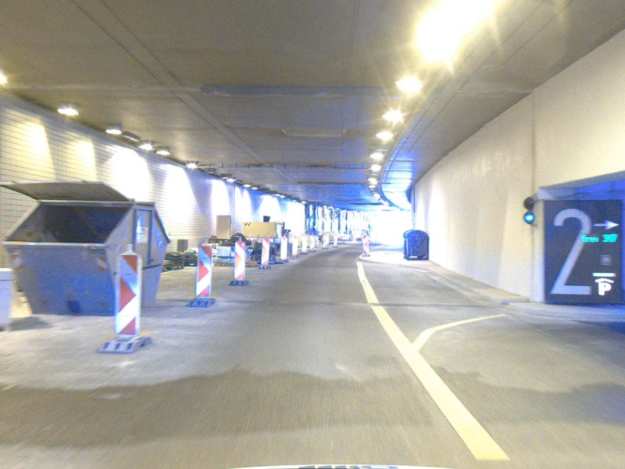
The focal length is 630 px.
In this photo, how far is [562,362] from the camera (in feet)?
25.3

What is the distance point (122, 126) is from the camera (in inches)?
748

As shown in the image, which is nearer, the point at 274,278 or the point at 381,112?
the point at 381,112

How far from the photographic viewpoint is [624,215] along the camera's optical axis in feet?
42.1

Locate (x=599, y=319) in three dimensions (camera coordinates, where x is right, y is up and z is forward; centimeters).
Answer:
(535, -151, 1173)

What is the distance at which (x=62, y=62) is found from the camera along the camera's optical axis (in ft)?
38.7

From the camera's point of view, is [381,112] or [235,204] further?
[235,204]

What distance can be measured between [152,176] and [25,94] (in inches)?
415

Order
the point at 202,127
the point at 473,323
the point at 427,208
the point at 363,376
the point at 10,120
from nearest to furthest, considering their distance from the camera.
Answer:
the point at 363,376 → the point at 473,323 → the point at 10,120 → the point at 202,127 → the point at 427,208

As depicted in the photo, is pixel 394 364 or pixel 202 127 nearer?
pixel 394 364

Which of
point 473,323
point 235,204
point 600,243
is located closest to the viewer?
point 473,323

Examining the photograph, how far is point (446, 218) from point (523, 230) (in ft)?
36.1

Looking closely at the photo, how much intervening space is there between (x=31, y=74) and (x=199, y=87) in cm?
336

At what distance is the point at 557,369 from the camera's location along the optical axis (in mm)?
7266

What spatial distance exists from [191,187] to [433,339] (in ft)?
77.4

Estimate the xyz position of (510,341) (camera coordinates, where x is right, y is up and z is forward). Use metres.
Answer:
(2.90, -1.48, 9.20)

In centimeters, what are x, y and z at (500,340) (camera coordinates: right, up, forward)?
(277, -149, 927)

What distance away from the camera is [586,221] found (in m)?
12.8

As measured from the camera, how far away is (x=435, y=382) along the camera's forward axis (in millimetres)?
6663

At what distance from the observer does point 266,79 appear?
12862 mm

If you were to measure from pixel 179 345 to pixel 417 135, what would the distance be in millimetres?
13144

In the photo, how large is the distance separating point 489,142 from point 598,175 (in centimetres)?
737

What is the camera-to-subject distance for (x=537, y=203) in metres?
13.3
